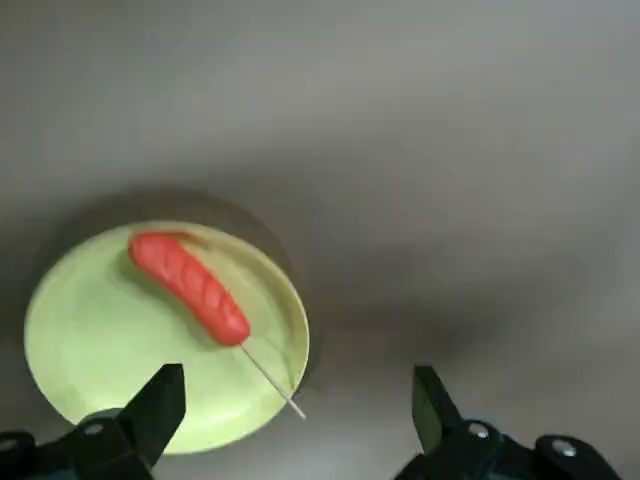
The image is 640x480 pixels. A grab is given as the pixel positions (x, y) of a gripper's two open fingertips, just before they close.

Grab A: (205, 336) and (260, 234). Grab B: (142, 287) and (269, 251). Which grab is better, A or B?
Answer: A

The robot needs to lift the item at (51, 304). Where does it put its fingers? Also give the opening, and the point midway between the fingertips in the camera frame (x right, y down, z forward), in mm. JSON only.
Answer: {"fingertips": [[194, 333], [258, 232]], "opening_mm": 89, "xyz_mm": [-67, 27, 272]}

